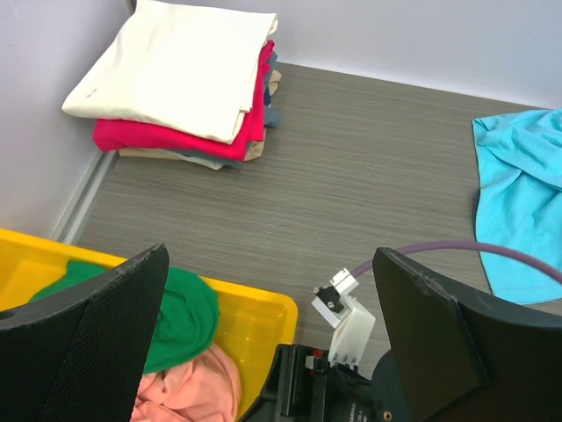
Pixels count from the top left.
<question>Please identify which of the surface at (384, 103) and the red shirt @ (176, 136) is nearest the camera.</question>
<answer>the red shirt @ (176, 136)</answer>
<question>is the surface at (453, 89) nearer to camera compared to the cream-white shirt @ (176, 66)
True or false?</question>
<answer>false</answer>
<question>Now find how far the red shirt @ (176, 136) is from the cream-white shirt @ (176, 66).</question>
<answer>10.5 cm</answer>
<question>If I'm looking through this camera, how far away is the surface at (434, 274)?</question>
<answer>10.9 cm</answer>
<question>In this picture, how far from the camera is the surface at (122, 55)?</question>
<answer>48.0 cm</answer>
<question>For this image, determine the depth of the surface at (337, 128).</question>
<answer>58.2 cm</answer>
<question>depth from camera for the surface at (415, 164)</question>
<answer>55.7 cm</answer>
